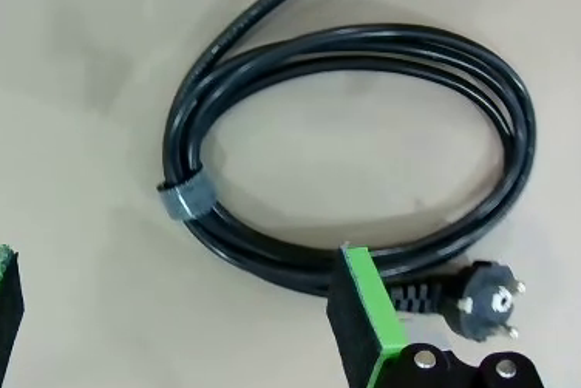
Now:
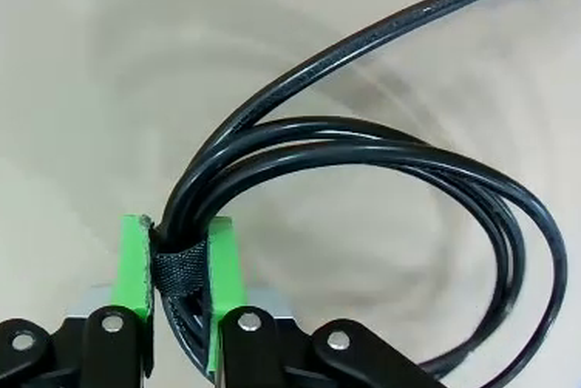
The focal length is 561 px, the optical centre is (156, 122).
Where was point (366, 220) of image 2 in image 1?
[414, 179]
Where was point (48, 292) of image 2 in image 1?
[136, 270]
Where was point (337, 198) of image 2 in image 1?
[387, 160]
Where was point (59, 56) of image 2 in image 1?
[139, 50]
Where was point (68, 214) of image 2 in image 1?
[153, 193]
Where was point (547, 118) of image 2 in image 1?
[561, 76]
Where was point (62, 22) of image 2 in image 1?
[141, 20]
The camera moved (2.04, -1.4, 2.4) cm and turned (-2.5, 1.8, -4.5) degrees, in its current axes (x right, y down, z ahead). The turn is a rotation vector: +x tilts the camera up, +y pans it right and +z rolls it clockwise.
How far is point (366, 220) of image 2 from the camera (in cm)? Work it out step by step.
Same point in image 1: (414, 179)
Lens distortion: too large to triangulate
Depth ≈ 19.7 cm
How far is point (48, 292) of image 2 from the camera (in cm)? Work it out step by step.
Same point in image 1: (136, 270)
Lens distortion: too large to triangulate
Depth ≈ 19.8 cm
